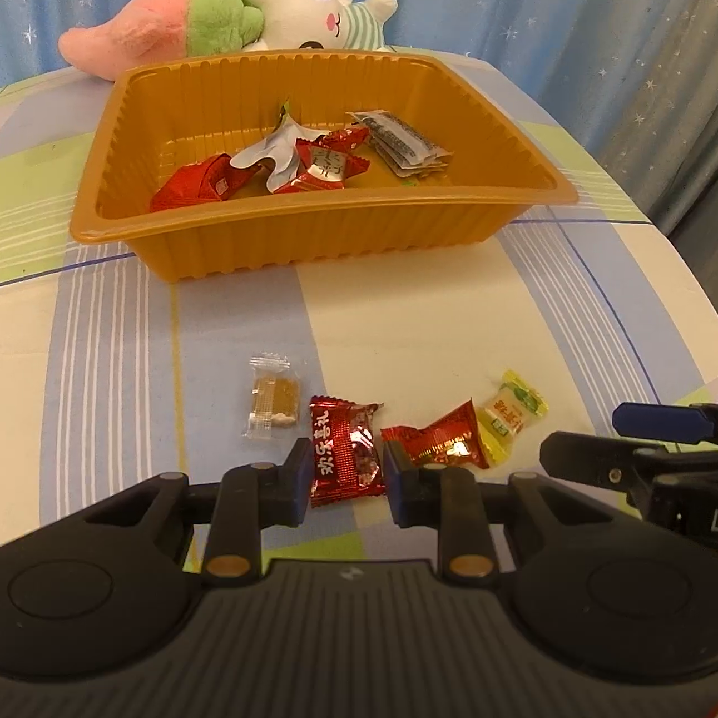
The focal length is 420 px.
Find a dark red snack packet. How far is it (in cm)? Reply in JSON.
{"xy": [348, 468], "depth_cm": 16.5}
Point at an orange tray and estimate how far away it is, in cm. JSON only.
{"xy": [168, 116], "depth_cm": 26.9}
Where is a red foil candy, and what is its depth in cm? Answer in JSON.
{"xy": [206, 182], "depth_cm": 22.1}
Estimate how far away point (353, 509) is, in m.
0.171
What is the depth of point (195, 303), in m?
0.215
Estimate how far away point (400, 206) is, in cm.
19.4
